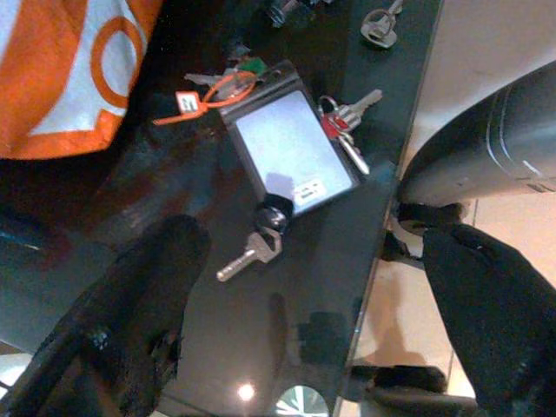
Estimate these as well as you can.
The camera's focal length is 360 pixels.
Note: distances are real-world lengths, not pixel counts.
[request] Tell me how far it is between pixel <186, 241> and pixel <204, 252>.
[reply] 1.4 centimetres
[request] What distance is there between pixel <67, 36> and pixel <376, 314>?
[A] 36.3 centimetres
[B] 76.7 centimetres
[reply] [B] 76.7 centimetres
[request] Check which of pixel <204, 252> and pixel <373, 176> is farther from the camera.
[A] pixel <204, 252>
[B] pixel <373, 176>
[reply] [B] pixel <373, 176>
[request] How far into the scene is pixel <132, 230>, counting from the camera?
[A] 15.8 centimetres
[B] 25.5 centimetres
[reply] [B] 25.5 centimetres
